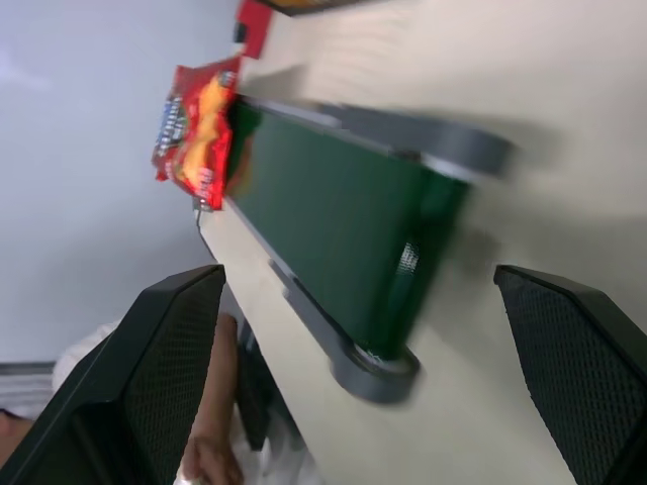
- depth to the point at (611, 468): 63 mm
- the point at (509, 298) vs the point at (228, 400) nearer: the point at (509, 298)
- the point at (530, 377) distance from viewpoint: 88 mm
